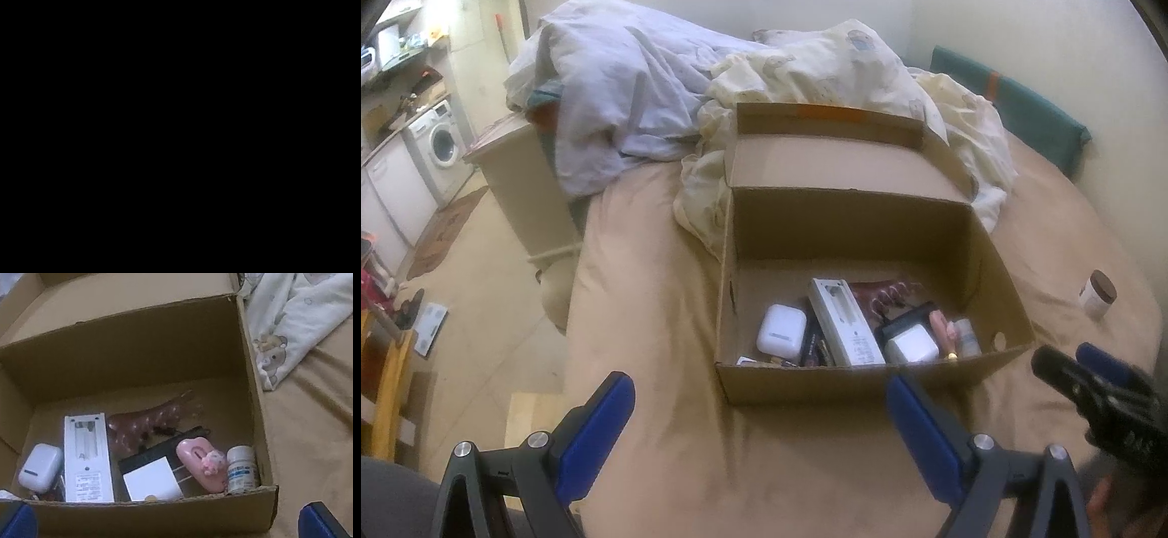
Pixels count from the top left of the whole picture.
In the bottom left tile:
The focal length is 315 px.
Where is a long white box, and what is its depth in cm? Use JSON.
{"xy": [85, 459], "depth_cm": 28.6}
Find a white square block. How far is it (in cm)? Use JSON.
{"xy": [147, 484], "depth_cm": 25.5}
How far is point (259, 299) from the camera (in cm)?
34.3
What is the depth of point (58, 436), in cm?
34.4
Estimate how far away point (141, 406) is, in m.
0.341
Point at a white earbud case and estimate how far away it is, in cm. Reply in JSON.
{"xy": [41, 464], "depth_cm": 30.5}
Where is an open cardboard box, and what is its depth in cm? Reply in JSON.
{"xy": [120, 521], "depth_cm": 20.4}
